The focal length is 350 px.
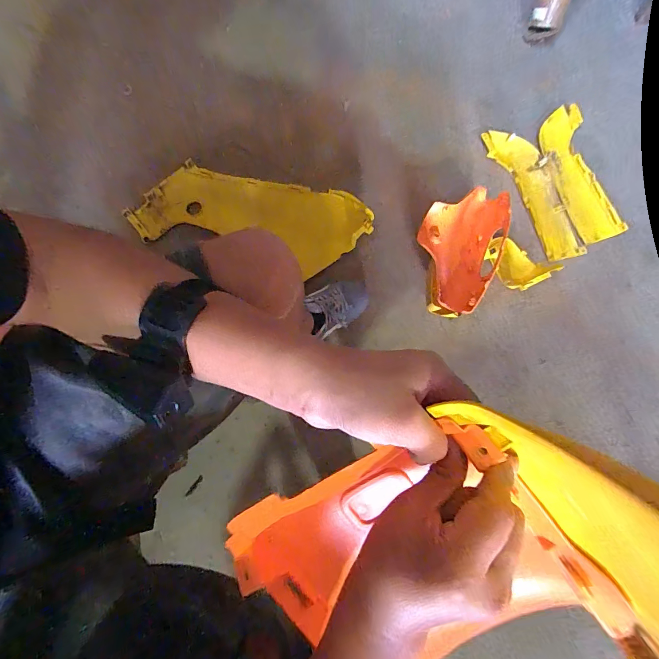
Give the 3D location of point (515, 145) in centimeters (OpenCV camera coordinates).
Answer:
(50.7, -50.3, 96.2)

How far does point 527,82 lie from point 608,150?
0.312m

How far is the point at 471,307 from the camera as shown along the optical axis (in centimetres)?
71.2

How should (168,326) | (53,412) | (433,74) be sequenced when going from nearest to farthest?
(168,326)
(53,412)
(433,74)

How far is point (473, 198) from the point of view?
2.620 feet

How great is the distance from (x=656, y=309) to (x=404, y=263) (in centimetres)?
60.5

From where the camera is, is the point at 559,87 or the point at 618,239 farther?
the point at 559,87

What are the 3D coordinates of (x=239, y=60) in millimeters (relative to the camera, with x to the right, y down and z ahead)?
(-287, -853, 1119)

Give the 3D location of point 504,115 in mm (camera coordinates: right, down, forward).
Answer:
(502, -613, 1008)

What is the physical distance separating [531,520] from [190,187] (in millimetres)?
966

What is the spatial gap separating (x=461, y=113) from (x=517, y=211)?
0.315 metres

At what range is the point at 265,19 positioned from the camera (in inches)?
42.13

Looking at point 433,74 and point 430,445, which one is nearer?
point 430,445

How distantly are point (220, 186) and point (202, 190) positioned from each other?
0.047m

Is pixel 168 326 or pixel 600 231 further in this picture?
pixel 600 231

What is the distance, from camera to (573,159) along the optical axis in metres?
0.944

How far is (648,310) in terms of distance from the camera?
33.17 inches

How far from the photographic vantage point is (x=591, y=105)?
1.037m

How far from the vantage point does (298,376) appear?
22.2cm

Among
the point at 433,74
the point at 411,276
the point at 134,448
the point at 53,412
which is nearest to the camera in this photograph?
the point at 53,412

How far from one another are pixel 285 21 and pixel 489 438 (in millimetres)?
1328

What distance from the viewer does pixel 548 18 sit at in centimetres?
103.7

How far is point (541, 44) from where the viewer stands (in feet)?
3.581
